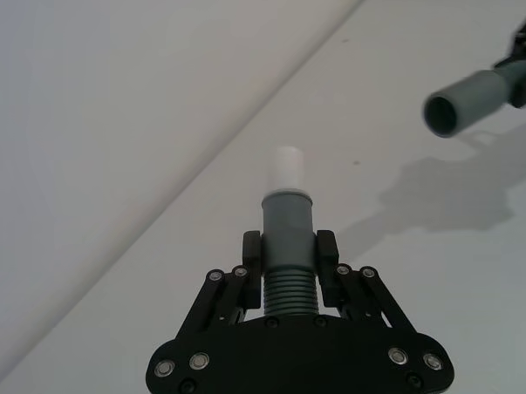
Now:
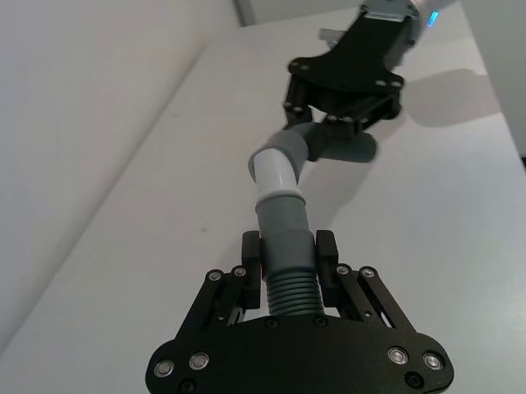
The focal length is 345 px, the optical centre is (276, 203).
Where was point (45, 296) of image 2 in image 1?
[199, 186]
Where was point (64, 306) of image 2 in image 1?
[214, 199]
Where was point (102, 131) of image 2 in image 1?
[273, 43]
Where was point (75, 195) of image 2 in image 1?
[237, 102]
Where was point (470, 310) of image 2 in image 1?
out of view
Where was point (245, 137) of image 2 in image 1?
[421, 74]
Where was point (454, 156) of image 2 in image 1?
out of view
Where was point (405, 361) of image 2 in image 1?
on the gripper
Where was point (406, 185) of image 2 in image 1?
out of view
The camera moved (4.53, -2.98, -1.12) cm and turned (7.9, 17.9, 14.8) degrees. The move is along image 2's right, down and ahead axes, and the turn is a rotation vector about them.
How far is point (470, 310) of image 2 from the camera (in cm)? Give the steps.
Same point in image 1: out of view, so can't triangulate
Estimated depth ≈ 28.2 cm
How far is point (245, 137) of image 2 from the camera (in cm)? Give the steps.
Same point in image 1: (421, 74)
Lens distortion: small
Without the rotation = (421, 74) rotated by (-7.9, -17.9, -14.8) degrees = (276, 116)
Disparity in x = 276 - 245 = 31 px
Pixels from centre = 276 - 276 = 0 px
Depth = (focal length × move right - pixels from centre × move ahead) / disparity = (345 × 4.53 - 0 × (-1.12)) / 31 = (1562.85 - 0) / 31 = 1562.85 / 31 = 50.4 cm
